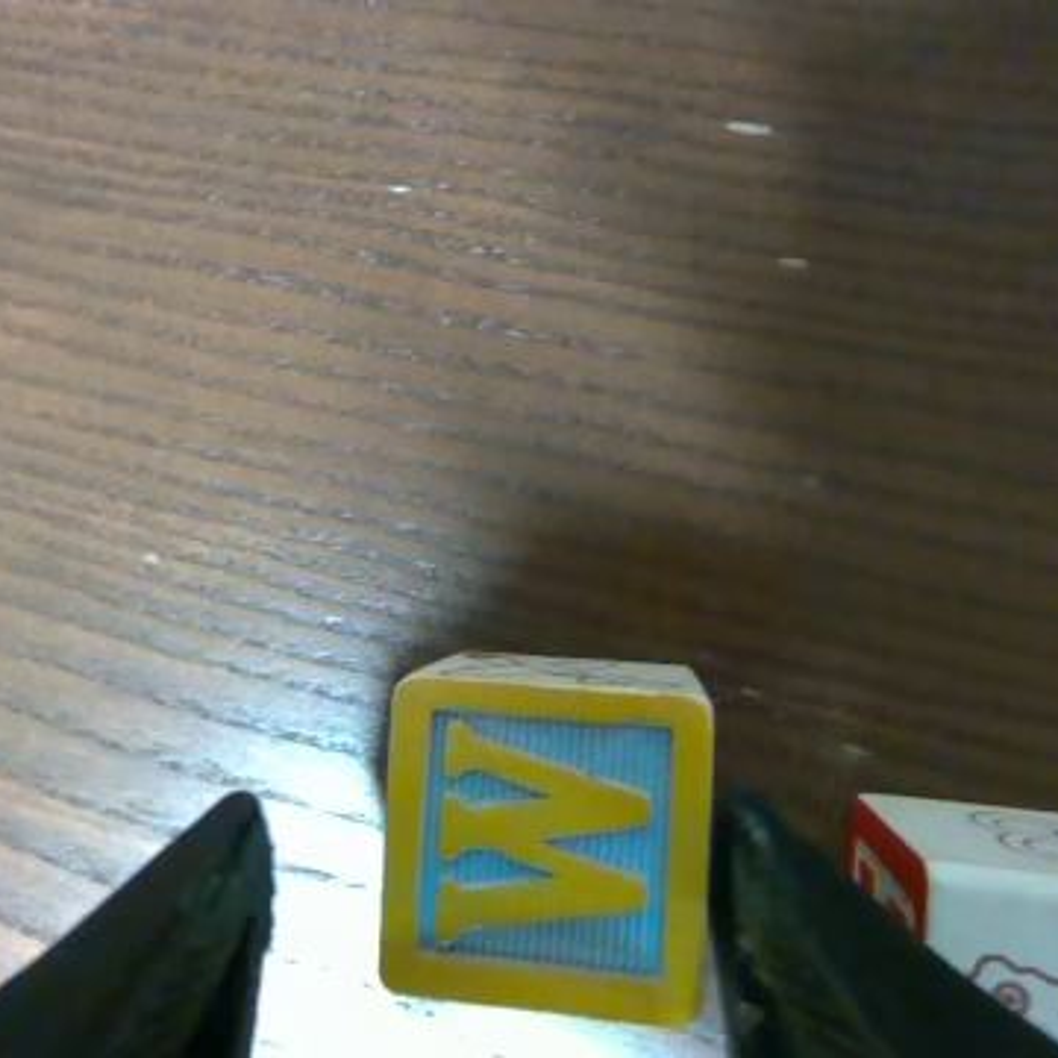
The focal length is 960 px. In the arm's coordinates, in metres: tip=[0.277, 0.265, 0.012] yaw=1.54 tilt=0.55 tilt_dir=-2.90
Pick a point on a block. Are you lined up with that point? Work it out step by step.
Block: pixel (551, 747)
Spot straight below the gripper: (470, 875)
Error right in the picture: about 0.010 m
Error up in the picture: about 0.013 m
Picture right, in the arm's axes = (cos(yaw), sin(yaw)) = (cos(1.54), sin(1.54)) = (0.031, 1.000)
Picture up, in the arm's axes = (-sin(yaw), cos(yaw)) = (-1.000, 0.031)
Move = error right * picture right + error up * picture up = 0.010 * (0.031, 1.000) + 0.013 * (-1.000, 0.031) = (-0.013, 0.010) m
New position = tip + move = (0.277, 0.265) + (-0.013, 0.010) = (0.264, 0.275) m
Length of the move = sqrt((-0.013)^2 + 0.010^2) = 0.016 m
Lined up (within 0.02 m)? 0.016 < 0.02, so yes
